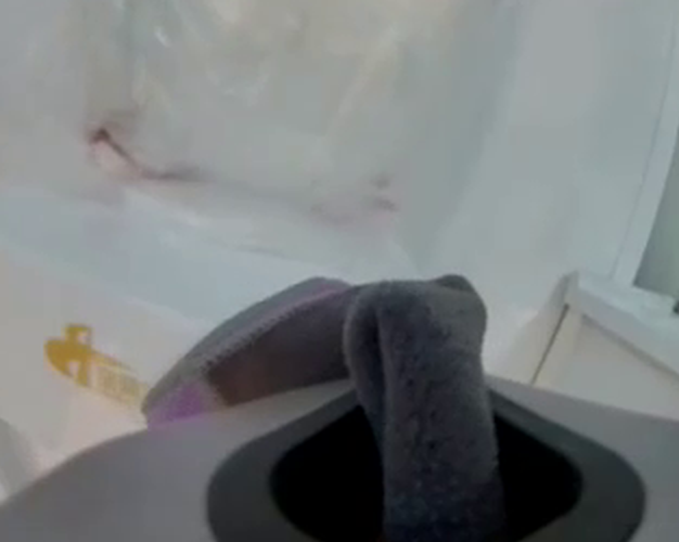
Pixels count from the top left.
Seen from the camera, the surface at (434, 118) lies at a depth of 0.549 metres.
The real-world distance between the surface at (437, 172) and the surface at (471, 133) is approximately 0.106 metres.
Depth comparison of the surface at (606, 259) and the surface at (471, 133): the farther is the surface at (606, 259).
The surface at (606, 259) lies at a distance from the surface at (552, 332) of about 0.237 metres.
The z-distance from the camera to the surface at (460, 237) is 0.626 metres.
The camera's distance to the surface at (437, 172) comes out to 0.583 metres.
The z-distance from the camera to the surface at (580, 196) is 0.592 metres.
From where the picture was taken, the surface at (552, 332) is about 0.705 metres away.
